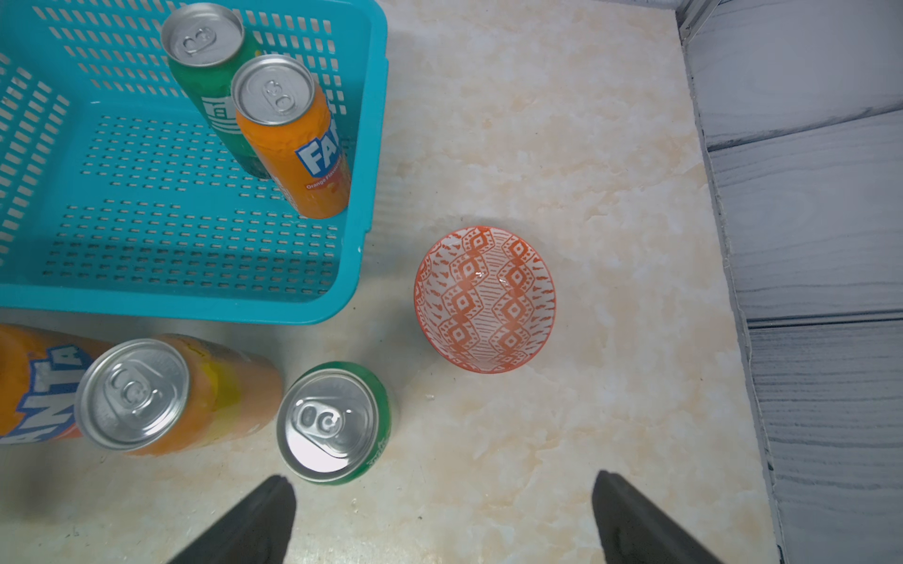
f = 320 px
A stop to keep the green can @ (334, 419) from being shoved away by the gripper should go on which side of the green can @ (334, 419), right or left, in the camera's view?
left

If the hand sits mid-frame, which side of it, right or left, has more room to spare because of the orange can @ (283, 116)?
right

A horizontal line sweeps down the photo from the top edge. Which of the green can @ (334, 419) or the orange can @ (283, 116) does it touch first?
the orange can

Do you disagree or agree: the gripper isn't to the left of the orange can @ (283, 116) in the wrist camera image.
agree

